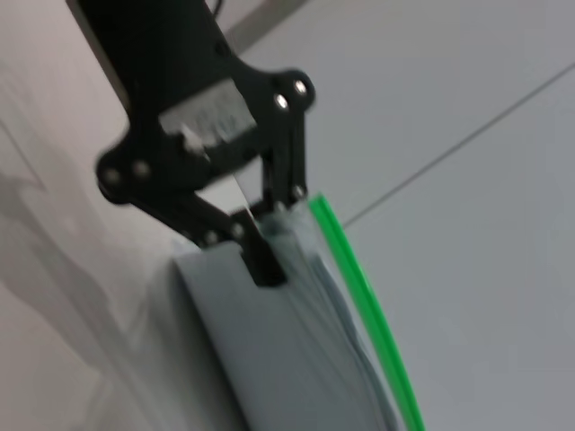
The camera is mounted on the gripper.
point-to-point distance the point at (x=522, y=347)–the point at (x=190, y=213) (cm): 39.1
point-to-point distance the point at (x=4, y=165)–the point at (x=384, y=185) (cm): 45.6
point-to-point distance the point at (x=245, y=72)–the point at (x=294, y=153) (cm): 2.9
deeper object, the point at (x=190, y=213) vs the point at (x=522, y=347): point at (x=522, y=347)
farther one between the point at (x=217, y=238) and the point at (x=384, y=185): point at (x=384, y=185)
